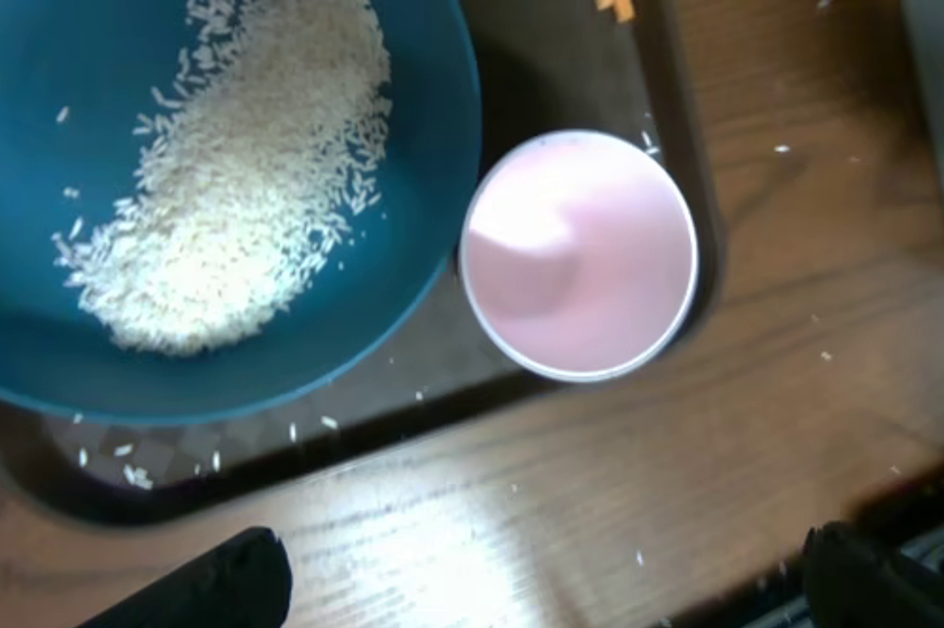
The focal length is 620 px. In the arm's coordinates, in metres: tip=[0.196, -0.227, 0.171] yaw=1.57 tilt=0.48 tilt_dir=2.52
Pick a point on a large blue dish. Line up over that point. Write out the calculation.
Large blue dish: pixel (31, 57)
Going straight down, the gripper lands at: (419, 390)
Offset right in the image ~ -0.134 m
Offset up in the image ~ 0.123 m
Image right, in the arm's axes = (cos(yaw), sin(yaw)) = (cos(1.57), sin(1.57)) = (0.001, 1.000)
Image up, in the arm's axes = (-sin(yaw), cos(yaw)) = (-1.000, 0.001)
Move = offset right * image right + offset up * image up = -0.134 * (0.001, 1.000) + 0.123 * (-1.000, 0.001) = (-0.123, -0.134) m
Goal = tip + move = (0.196, -0.227) + (-0.123, -0.134) = (0.073, -0.361) m
Distance to move = sqrt((-0.123)**2 + (-0.134)**2) = 0.182 m
Lined up before the move (within 0.02 m)? 0.182 >= 0.02, so no
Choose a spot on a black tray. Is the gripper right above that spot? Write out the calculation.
Black tray: pixel (581, 72)
Going straight down, the gripper lands at: (419, 390)
Offset right in the image ~ 0.070 m
Offset up in the image ~ 0.139 m
Image right, in the arm's axes = (cos(yaw), sin(yaw)) = (cos(1.57), sin(1.57)) = (0.001, 1.000)
Image up, in the arm's axes = (-sin(yaw), cos(yaw)) = (-1.000, 0.001)
Move = offset right * image right + offset up * image up = 0.070 * (0.001, 1.000) + 0.139 * (-1.000, 0.001) = (-0.139, 0.070) m
Goal = tip + move = (0.196, -0.227) + (-0.139, 0.070) = (0.057, -0.157) m
Distance to move = sqrt((-0.139)**2 + 0.070**2) = 0.156 m
Lined up (within 0.02 m)? 0.156 >= 0.02, so no
